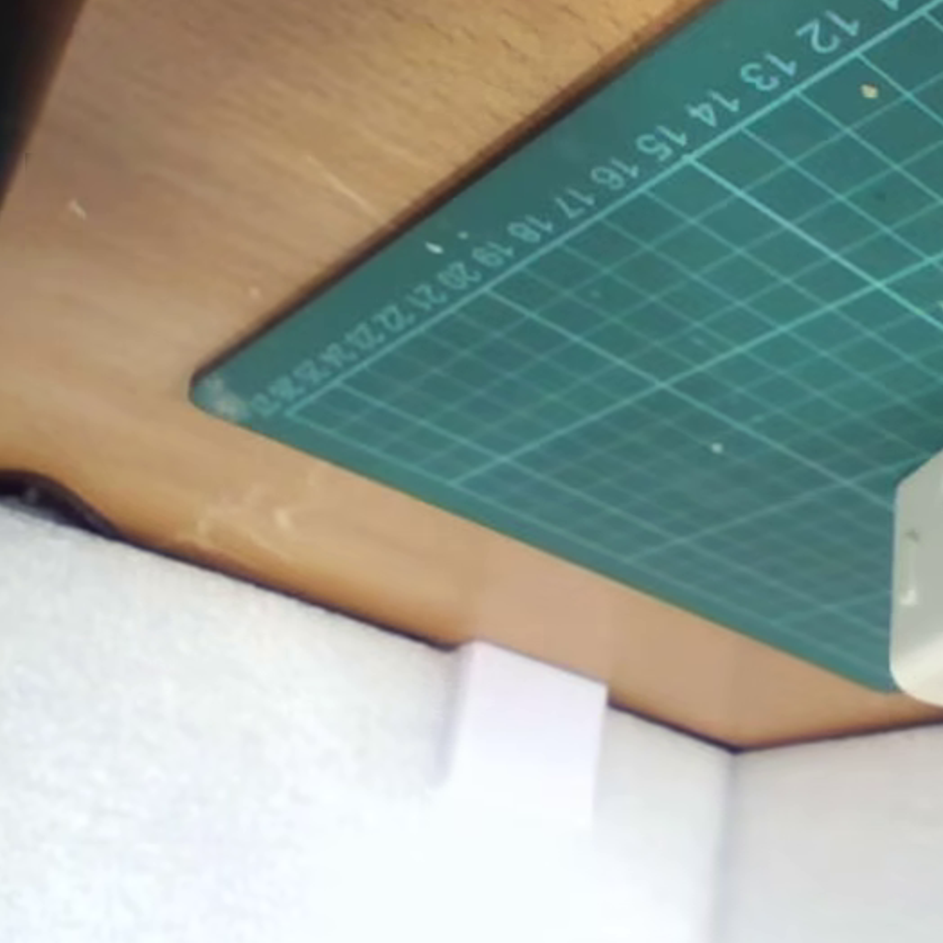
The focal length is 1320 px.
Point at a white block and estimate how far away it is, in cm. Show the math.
Pixel: (526, 709)
Edges: (513, 821), (533, 660)
Apparent size = √((533 - 513)² + (821 - 660)²) = 162 px
True size ≈ 7.0 cm
Depth = focal length · true size / apparent size = 1320 · 7.0 / 162 = 57.0 cm
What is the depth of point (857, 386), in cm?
35.3
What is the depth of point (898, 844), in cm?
59.1
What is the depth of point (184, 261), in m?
0.34
